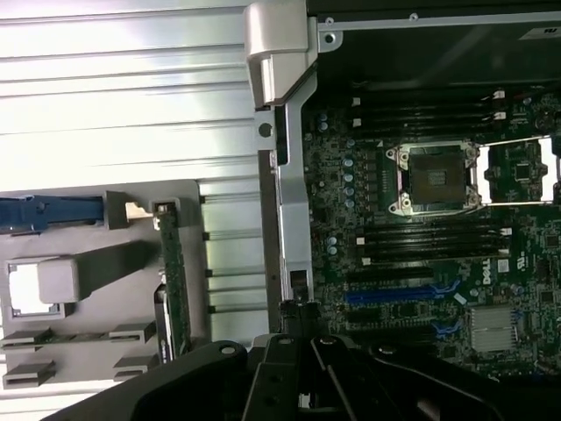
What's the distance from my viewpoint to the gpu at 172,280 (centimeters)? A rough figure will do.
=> 30 cm or so.
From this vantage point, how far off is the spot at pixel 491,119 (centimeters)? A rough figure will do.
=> Looks like 34 cm.
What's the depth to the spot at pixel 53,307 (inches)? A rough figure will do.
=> Around 14 in.
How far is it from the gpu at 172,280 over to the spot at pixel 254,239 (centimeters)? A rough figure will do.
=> Looks like 10 cm.
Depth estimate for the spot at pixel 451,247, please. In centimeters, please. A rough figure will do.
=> Roughly 35 cm from the viewpoint.
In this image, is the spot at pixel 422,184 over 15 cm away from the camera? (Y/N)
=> Y
